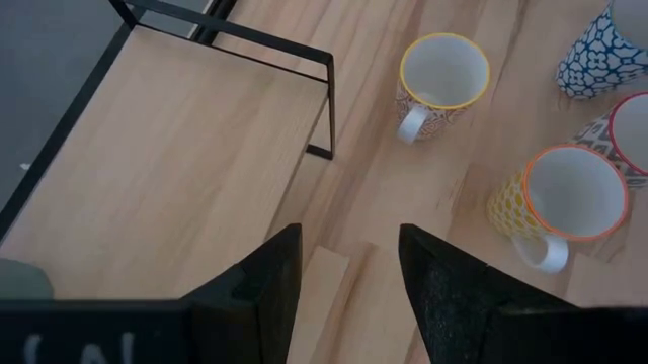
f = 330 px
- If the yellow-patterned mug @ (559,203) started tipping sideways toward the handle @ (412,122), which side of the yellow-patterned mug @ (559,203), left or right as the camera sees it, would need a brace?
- Left.
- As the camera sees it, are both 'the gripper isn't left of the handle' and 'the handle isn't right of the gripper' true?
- No.
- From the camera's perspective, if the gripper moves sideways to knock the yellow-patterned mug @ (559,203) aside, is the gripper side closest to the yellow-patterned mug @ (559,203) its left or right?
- Right.
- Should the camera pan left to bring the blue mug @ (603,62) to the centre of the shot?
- No.
